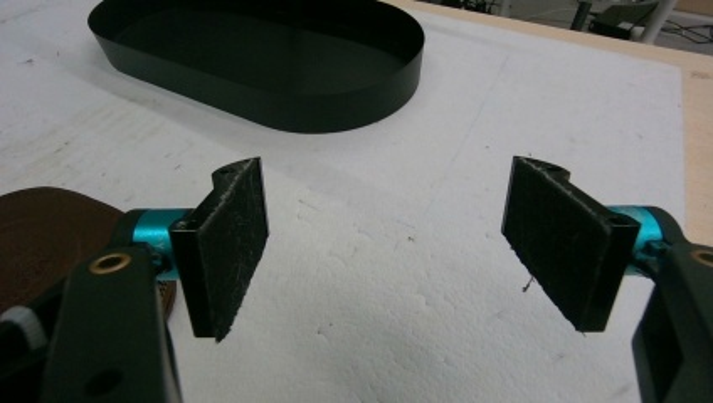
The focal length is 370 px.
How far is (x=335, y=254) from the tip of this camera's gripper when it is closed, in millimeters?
72

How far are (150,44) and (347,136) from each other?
22.8cm

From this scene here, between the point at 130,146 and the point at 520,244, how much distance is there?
0.785ft

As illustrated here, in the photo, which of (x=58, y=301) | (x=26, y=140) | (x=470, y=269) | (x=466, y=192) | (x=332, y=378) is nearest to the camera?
(x=58, y=301)

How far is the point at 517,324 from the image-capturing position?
154mm

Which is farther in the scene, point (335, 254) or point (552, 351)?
point (335, 254)

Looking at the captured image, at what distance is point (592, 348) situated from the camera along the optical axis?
14.6 cm

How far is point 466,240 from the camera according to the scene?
182mm

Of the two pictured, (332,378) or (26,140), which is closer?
(332,378)

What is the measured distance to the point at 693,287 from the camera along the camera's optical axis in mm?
62

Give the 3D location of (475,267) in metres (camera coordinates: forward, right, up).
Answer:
(0.172, 0.056, -0.032)

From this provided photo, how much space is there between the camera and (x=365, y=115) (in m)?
0.239

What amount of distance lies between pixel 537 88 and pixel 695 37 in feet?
6.961

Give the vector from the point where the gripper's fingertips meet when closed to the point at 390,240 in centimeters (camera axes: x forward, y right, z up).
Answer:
(7.1, 0.9, -1.3)

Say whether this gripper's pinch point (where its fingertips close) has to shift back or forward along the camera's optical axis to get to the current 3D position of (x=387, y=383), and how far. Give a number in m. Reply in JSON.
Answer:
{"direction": "forward", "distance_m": 0.028}

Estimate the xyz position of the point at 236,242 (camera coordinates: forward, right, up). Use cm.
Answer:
(8.9, -2.9, -1.0)

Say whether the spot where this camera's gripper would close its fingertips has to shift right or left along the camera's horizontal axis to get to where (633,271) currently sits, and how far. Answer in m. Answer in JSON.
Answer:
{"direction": "right", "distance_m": 0.052}

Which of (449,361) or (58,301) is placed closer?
(58,301)

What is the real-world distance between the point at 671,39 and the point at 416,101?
2.125m

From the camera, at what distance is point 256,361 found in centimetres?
14.7

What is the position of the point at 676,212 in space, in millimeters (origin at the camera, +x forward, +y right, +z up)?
(190, 168, -6)

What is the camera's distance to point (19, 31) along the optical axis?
359mm

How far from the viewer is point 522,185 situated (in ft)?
0.348

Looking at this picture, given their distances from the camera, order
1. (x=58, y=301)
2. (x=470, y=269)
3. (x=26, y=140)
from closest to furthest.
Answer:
1. (x=58, y=301)
2. (x=470, y=269)
3. (x=26, y=140)

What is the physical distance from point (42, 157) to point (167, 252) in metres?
0.226

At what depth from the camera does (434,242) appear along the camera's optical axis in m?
0.182

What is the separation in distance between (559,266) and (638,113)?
228mm
